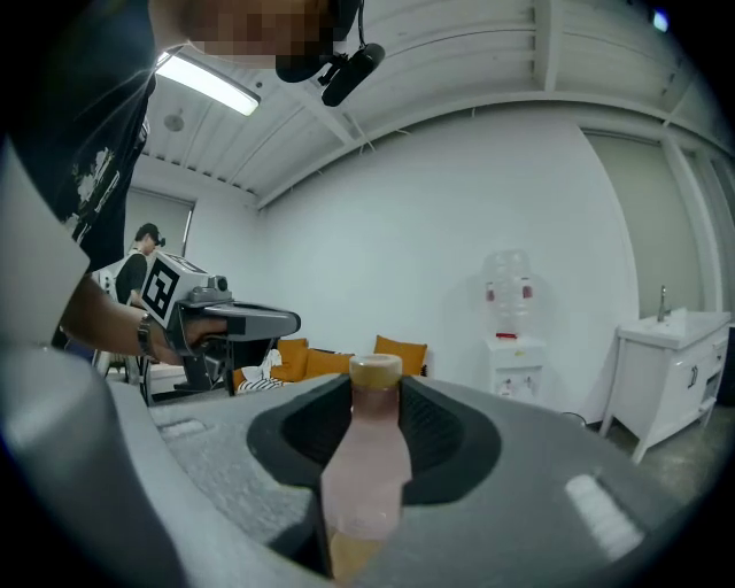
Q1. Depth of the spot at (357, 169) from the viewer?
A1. 1.732 m

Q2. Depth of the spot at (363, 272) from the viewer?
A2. 1.608 m

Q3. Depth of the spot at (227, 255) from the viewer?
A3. 2.291 m

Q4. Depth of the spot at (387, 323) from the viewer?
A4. 1.456 m

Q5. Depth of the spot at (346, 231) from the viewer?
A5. 1.747 m

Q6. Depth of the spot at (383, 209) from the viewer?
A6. 1.543 m

